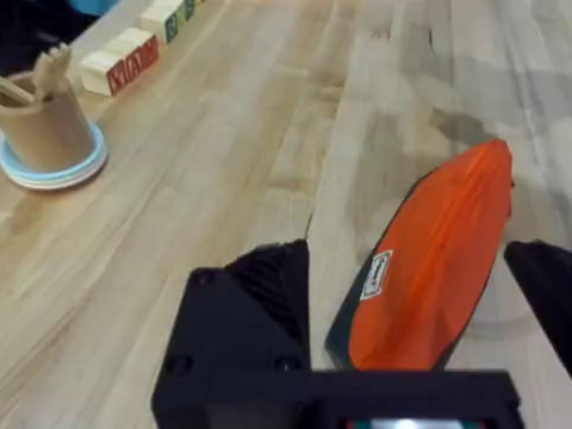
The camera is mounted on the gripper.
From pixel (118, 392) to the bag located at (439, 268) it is 8.2 in.
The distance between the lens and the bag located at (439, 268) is 9.5 in.
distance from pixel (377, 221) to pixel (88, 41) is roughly 15.6 in
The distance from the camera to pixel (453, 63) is 22.7 in.
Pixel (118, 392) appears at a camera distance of 10.7 in.
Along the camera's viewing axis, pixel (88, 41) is 20.4 in out.
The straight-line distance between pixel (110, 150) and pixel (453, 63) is 17.6 in.
